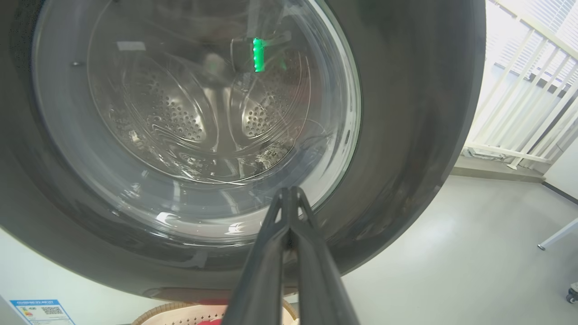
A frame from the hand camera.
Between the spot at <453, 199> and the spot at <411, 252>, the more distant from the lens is the spot at <453, 199>.
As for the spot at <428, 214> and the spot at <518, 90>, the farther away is the spot at <518, 90>.
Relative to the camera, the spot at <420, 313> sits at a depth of 0.7 m.
